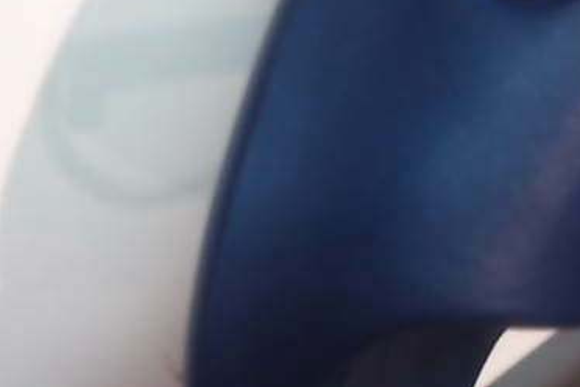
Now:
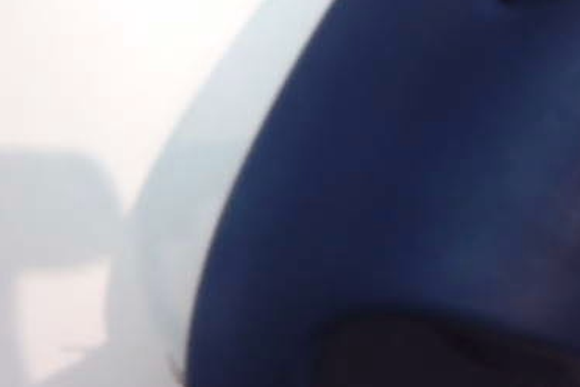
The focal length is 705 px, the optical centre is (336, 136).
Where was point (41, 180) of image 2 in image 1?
out of view
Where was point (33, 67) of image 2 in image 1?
out of view
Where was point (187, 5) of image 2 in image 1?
out of view
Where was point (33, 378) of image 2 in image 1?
out of view
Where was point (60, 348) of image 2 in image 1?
out of view
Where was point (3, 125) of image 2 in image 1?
out of view
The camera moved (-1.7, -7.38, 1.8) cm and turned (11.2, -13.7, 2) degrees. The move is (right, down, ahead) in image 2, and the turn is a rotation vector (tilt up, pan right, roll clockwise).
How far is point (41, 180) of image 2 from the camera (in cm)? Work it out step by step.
Same point in image 1: out of view, so can't triangulate
Depth by eye ≈ 16.2 cm
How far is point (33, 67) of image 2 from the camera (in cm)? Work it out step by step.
Same point in image 1: out of view, so can't triangulate
Depth by eye ≈ 16.4 cm
